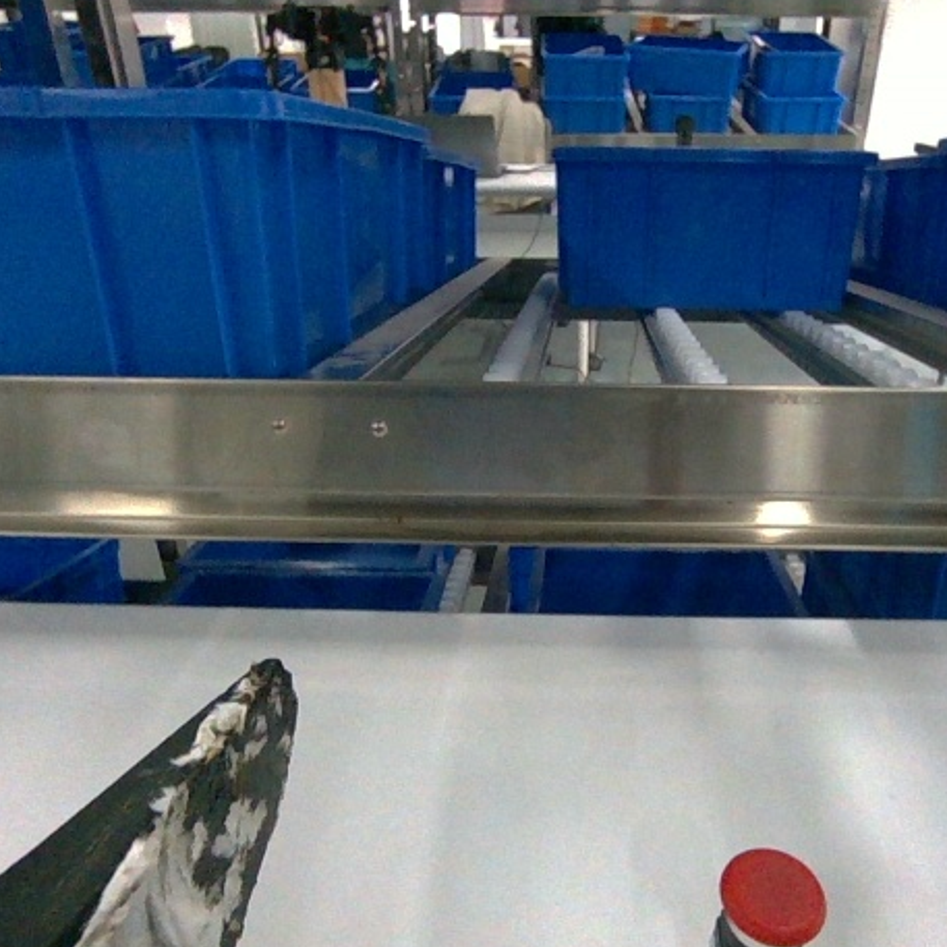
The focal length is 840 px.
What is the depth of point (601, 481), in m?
0.48
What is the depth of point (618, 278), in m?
0.94
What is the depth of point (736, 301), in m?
0.95
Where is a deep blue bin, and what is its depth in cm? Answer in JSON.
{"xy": [695, 575], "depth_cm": 119.6}
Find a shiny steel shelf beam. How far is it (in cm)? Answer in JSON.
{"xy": [23, 475], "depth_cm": 48.2}
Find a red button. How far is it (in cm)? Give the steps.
Pixel: (773, 900)
Edges: (722, 899), (825, 899)
Size in the image = 825 - 722 = 103 px
Physical size ~ 3.8 cm
Distance from the camera = focal length * physical size / size in the image = 840 * 3.8 / 103 = 31.0 cm
